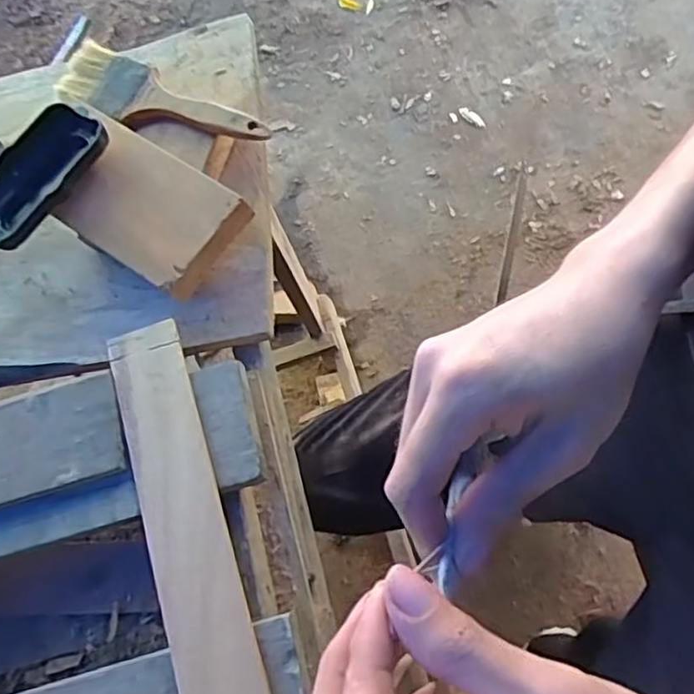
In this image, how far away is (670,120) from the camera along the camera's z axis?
1.210 meters

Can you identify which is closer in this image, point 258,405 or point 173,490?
point 173,490

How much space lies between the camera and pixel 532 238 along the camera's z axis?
1.168 meters

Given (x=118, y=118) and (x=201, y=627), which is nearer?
(x=201, y=627)

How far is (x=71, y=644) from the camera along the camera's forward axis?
45.2 centimetres

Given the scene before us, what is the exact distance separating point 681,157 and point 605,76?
108.5cm

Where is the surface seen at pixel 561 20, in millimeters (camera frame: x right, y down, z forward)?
(444, -675, 1308)

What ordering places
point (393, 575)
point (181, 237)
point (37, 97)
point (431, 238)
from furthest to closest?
point (431, 238)
point (37, 97)
point (181, 237)
point (393, 575)

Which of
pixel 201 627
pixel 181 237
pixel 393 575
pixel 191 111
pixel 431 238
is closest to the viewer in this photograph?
pixel 393 575

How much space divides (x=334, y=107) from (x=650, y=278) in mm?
1159

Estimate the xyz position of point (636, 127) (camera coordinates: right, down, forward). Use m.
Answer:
(0.558, -0.423, 1.220)

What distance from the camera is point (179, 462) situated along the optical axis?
40.8 cm

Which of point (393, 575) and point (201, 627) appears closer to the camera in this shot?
point (393, 575)

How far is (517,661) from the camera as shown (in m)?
0.205

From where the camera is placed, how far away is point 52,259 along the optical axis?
524 millimetres

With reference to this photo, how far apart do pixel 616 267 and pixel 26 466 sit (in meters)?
0.364

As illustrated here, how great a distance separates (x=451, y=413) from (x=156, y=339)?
265mm

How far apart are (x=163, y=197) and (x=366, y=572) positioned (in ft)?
2.410

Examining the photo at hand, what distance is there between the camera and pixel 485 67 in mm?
1308

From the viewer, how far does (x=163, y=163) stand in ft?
1.571

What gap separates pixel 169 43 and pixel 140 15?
3.323 ft

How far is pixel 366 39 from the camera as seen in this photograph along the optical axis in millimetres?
1358

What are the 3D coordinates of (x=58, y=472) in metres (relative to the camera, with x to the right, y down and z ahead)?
(-0.177, 0.077, 0.420)
